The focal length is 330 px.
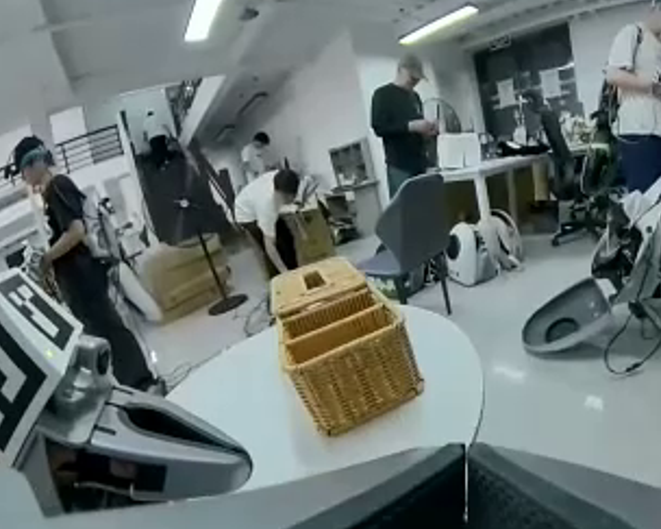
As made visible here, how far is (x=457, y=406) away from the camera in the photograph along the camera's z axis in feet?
0.949

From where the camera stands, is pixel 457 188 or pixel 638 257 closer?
pixel 638 257

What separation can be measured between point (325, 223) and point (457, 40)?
3626 mm

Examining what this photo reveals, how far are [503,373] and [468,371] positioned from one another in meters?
1.084

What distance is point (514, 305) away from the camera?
64.43 inches

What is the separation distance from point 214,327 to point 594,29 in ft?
18.601

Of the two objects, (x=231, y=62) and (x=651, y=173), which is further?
(x=231, y=62)

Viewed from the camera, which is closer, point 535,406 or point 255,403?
point 255,403

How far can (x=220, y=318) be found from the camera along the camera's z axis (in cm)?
321.5

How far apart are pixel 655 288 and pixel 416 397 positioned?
1.188 m

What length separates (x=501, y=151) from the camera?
8.454 feet

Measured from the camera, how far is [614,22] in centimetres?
268.7

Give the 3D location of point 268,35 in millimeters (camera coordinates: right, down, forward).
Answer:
(-942, -2759, 3918)

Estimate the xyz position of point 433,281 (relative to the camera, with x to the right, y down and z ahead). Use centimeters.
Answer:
(73.0, 12.2, 231.2)

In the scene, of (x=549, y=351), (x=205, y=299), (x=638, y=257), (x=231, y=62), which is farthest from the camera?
(x=231, y=62)

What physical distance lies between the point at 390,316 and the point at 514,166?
92.35 inches

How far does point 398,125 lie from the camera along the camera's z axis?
223.6cm

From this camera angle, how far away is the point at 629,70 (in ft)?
3.446

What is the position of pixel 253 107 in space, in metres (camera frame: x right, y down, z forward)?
(-1.526, -2.807, 6.160)

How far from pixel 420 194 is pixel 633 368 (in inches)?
46.41

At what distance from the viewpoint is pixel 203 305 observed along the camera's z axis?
12.632ft

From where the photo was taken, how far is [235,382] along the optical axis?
0.516 meters

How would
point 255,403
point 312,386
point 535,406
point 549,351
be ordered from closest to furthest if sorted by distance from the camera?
1. point 312,386
2. point 255,403
3. point 535,406
4. point 549,351
